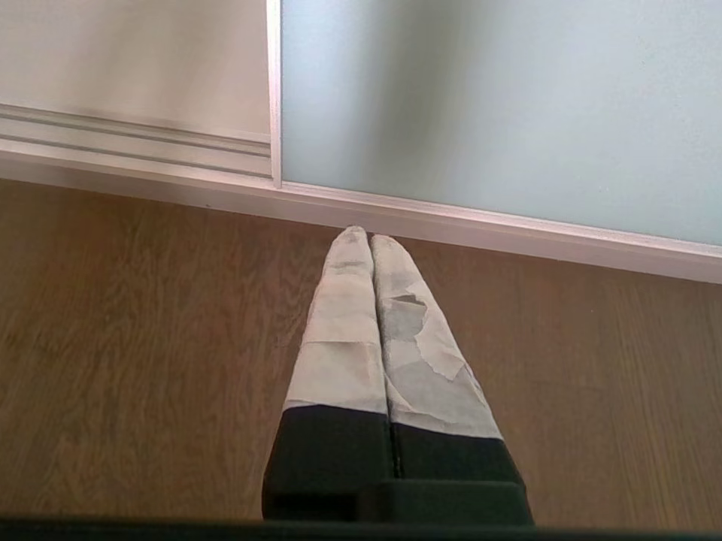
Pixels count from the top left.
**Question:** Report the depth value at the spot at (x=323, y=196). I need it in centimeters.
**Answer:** roughly 75.5 centimeters

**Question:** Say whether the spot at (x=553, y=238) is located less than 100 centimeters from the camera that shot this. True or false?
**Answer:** true

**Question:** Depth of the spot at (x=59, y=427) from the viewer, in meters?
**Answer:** roughly 0.619 meters

